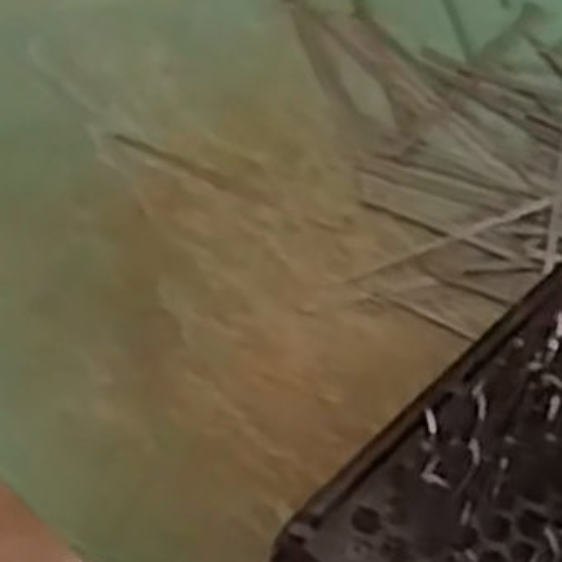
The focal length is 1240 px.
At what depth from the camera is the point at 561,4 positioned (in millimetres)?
574

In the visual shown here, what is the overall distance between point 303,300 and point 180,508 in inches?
3.81

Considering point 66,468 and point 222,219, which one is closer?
point 66,468

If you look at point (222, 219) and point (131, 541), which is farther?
point (222, 219)

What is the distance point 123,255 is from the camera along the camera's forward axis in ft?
1.648

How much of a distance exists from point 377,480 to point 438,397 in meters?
0.033

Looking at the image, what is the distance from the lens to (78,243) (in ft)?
1.650

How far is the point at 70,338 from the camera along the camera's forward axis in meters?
0.485

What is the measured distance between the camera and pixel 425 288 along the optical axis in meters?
0.497

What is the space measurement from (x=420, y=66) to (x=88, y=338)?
194 mm

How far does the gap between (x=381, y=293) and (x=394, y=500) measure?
0.136 m

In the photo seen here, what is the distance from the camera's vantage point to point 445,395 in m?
0.391

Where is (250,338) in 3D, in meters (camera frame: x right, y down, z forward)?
(-0.012, 0.022, 0.490)

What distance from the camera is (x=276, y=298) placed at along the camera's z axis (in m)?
0.498

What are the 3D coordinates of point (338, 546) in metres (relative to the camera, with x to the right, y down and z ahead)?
(0.017, 0.078, 0.367)

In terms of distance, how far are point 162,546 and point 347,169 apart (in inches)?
6.93

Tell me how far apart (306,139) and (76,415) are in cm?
15.5

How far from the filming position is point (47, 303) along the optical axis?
1.608ft

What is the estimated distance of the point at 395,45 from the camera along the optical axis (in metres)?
0.558

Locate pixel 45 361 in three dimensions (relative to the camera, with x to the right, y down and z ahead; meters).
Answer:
(-0.091, 0.031, 0.478)
